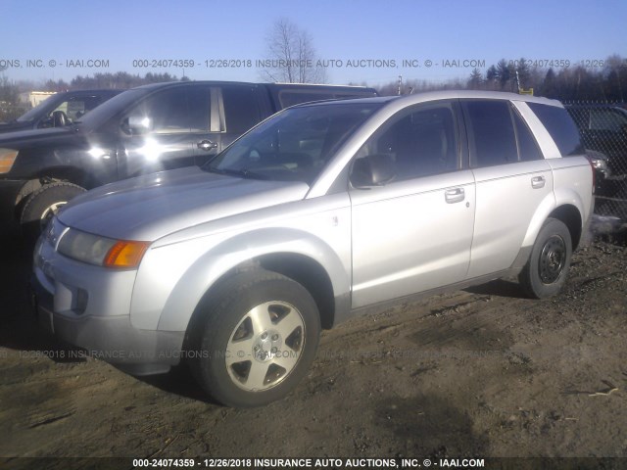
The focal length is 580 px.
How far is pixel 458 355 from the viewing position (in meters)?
4.12

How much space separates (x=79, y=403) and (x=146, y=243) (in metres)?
1.19

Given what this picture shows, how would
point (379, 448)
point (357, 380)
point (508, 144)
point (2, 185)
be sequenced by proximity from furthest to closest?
point (2, 185) > point (508, 144) > point (357, 380) > point (379, 448)

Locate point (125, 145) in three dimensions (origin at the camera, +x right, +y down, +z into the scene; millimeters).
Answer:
(-2033, -972, 6262)

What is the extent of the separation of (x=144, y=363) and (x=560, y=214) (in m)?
3.85

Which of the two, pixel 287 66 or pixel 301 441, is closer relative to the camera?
pixel 301 441

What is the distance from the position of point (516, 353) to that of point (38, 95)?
27.5 meters

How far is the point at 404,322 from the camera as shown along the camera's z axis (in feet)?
15.5

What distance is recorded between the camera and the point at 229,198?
3.45m

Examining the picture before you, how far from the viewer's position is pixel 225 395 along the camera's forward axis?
325cm

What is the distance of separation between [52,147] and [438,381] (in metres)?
4.52

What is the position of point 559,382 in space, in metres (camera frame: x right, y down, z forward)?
(1.59, 0.95, 3.74)

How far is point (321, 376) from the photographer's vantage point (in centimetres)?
380

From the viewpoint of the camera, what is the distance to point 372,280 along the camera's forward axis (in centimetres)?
382

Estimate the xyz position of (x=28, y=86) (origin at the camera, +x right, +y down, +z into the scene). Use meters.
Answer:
(-12.08, -6.30, 24.52)

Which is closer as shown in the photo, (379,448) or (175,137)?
(379,448)

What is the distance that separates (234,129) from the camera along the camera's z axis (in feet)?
22.7

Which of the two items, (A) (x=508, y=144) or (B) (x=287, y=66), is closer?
(A) (x=508, y=144)

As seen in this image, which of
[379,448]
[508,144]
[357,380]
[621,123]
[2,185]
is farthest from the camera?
[621,123]

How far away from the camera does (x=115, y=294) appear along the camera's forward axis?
2971mm

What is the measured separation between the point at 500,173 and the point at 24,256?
4710 millimetres

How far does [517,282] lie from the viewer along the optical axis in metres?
5.55

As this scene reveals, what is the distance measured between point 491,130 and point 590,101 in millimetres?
17951
